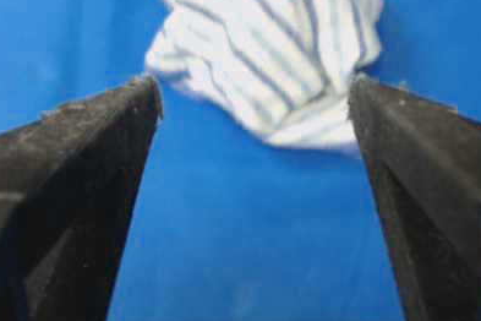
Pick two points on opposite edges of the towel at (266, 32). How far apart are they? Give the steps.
Physical size ≈ 11.4 cm
Endpoints: (171, 10), (376, 58)
Apparent size = √((376 - 171)² + (58 - 10)²) = 211 px
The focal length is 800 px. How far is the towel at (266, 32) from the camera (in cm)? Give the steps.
Depth = focal length × physical size / apparent size = 800 × 11.4 / 211 = 43.2 cm
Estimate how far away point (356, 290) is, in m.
0.35
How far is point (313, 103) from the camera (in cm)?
40.8
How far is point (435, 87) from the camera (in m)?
0.45
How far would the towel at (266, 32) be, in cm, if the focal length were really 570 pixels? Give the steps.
Depth = focal length × physical size / apparent size = 570 × 11.4 / 211 = 30.8 cm
